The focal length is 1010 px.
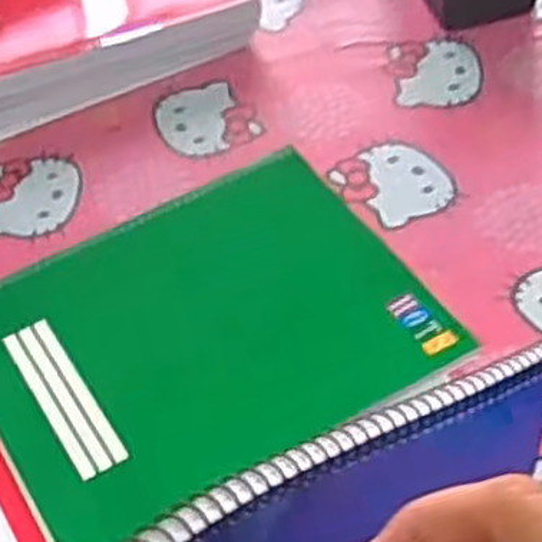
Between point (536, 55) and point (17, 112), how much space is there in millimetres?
401

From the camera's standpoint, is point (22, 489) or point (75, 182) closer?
point (22, 489)

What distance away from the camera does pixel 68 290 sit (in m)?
0.605

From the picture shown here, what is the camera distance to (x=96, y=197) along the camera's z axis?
730mm

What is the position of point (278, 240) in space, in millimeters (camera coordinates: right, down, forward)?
(5, -18, 623)

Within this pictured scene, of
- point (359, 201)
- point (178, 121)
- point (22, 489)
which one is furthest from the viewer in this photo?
point (178, 121)

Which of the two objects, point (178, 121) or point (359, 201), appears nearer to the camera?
point (359, 201)

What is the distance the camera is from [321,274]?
604 mm

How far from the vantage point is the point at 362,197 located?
2.322 ft

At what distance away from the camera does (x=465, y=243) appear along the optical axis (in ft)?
2.220

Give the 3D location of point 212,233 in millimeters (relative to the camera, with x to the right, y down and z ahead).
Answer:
(-36, -23, 632)

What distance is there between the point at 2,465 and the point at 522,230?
0.369 metres

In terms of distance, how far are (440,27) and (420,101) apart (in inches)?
3.68

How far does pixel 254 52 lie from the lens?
826 millimetres

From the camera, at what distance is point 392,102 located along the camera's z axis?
2.548ft

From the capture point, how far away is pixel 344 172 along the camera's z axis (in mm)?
727

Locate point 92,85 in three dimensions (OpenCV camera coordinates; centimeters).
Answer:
(-13.7, -14.2, 79.8)

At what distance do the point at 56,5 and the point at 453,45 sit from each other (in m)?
0.315

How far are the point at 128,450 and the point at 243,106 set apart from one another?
1.113 feet

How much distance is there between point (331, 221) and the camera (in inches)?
24.70

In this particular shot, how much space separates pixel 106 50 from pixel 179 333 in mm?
311

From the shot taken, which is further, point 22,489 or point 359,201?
point 359,201

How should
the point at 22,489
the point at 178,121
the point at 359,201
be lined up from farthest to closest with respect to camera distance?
the point at 178,121 → the point at 359,201 → the point at 22,489
